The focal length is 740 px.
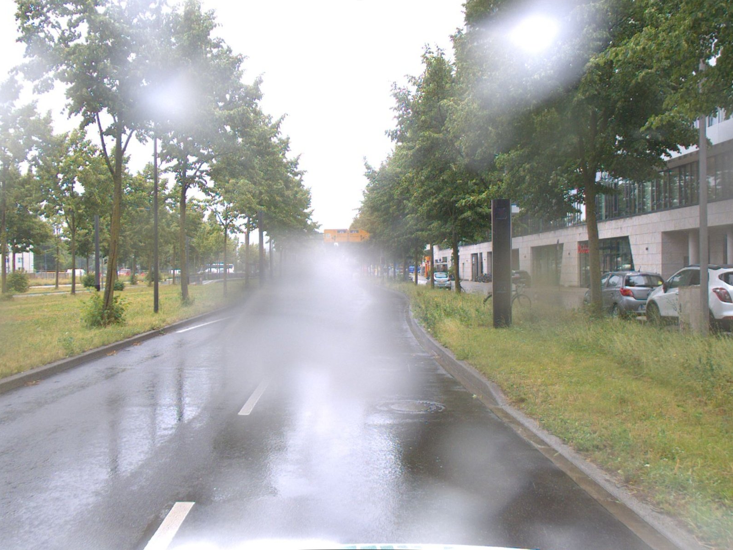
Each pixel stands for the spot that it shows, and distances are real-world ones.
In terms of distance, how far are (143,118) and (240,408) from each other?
11771 millimetres

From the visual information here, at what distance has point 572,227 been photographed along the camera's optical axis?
60361mm

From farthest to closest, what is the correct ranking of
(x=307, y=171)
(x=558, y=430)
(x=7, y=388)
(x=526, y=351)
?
(x=307, y=171) → (x=526, y=351) → (x=7, y=388) → (x=558, y=430)

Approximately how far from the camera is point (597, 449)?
616 centimetres

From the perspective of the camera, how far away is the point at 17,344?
1326 centimetres

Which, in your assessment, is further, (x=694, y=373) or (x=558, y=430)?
(x=694, y=373)

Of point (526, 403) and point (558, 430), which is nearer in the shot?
point (558, 430)

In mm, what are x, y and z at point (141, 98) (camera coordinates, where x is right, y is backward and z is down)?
(-5147, -16813, -3838)

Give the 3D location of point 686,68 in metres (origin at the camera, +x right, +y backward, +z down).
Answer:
(3.92, -9.10, -2.41)

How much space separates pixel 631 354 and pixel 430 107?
17781mm

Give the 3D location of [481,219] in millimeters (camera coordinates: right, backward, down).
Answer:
(5656, -36481, -2590)

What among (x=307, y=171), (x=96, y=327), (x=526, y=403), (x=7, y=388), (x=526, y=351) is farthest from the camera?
(x=307, y=171)

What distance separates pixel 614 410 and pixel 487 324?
1151cm

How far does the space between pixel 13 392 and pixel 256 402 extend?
303 centimetres

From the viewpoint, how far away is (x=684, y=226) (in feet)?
135

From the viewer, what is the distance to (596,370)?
9.64 metres

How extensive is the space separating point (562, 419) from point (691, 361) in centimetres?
287

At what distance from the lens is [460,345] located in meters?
13.5

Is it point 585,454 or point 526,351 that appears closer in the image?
point 585,454

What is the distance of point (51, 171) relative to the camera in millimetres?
38712

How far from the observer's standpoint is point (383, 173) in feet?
159

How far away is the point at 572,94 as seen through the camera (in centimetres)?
1578

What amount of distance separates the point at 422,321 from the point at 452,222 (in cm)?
1653
